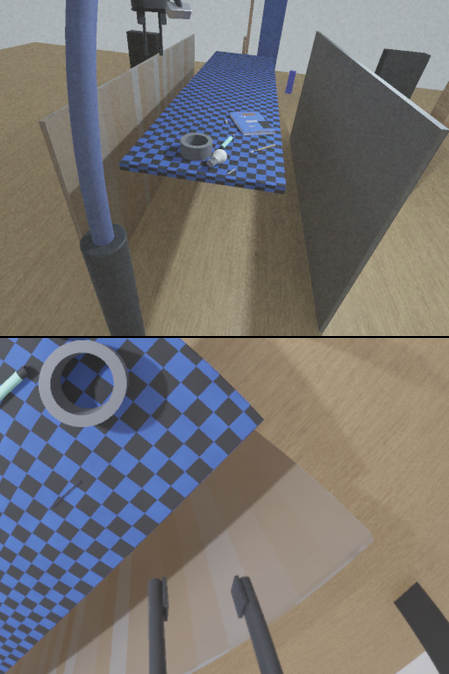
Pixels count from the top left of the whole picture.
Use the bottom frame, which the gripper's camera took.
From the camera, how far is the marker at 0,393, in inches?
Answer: I'd say 11.6 inches.
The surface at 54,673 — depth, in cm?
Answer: The surface at 54,673 sits about 82.6 centimeters away.
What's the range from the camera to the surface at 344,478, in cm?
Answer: Depth: 145.5 centimeters.
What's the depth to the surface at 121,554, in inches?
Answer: Approximately 18.7 inches.
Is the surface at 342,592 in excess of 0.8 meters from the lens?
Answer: Yes
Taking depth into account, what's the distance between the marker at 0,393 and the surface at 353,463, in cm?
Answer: Straight line: 147.2 centimeters.
